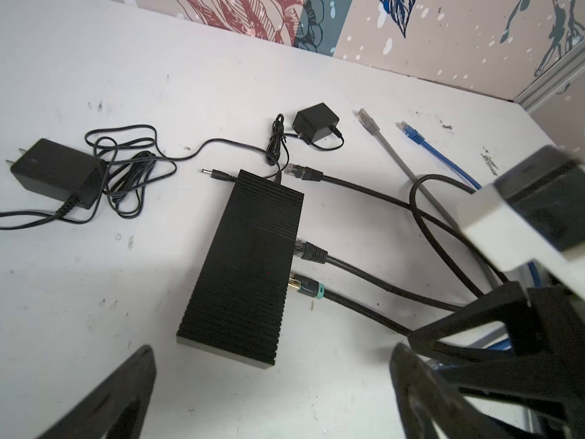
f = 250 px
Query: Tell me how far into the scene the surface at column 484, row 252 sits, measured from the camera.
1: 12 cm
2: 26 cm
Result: 1
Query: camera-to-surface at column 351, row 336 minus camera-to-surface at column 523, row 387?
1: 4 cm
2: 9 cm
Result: 2
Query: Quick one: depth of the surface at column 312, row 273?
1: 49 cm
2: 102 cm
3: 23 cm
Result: 3
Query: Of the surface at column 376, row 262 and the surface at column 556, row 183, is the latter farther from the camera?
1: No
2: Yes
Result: 1
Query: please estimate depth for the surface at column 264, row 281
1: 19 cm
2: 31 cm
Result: 1
